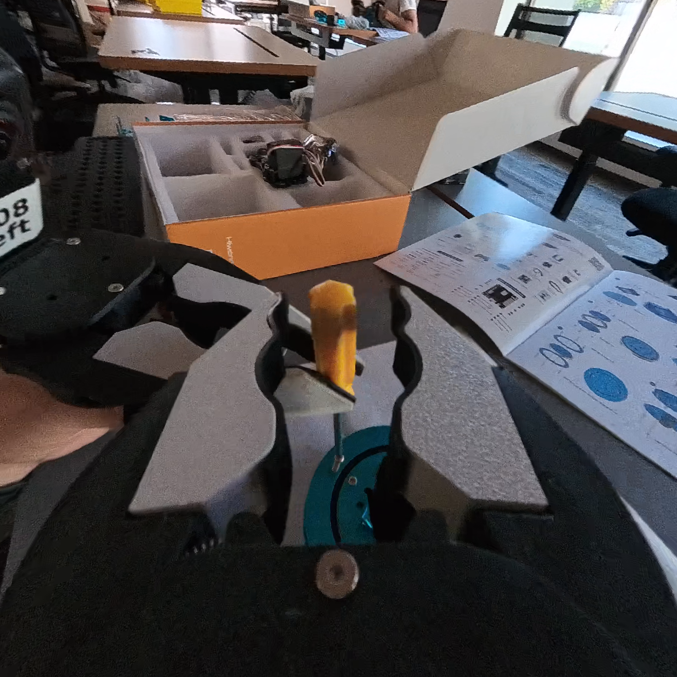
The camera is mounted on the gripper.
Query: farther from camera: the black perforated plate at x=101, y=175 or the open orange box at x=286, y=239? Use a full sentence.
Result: Of the pair the black perforated plate at x=101, y=175 and the open orange box at x=286, y=239, the one farther out is the black perforated plate.
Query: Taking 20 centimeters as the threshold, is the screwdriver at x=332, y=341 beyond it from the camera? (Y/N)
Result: N
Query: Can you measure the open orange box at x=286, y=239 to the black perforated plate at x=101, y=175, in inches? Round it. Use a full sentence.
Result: The distance of the open orange box at x=286, y=239 from the black perforated plate at x=101, y=175 is about 14 inches.
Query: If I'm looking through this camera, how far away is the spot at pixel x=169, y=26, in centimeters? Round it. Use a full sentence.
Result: Relative to the camera, the spot at pixel x=169, y=26 sits at a depth of 161 centimeters.
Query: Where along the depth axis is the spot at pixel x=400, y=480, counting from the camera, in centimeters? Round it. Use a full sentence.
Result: In this image, the depth of the spot at pixel x=400, y=480 is roughly 7 centimeters.
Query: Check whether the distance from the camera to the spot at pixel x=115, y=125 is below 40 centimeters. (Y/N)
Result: N
